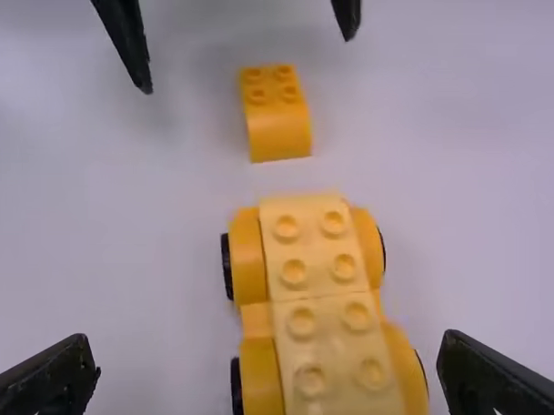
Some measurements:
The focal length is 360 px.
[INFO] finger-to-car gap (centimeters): 2.3
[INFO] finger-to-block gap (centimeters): 12.0
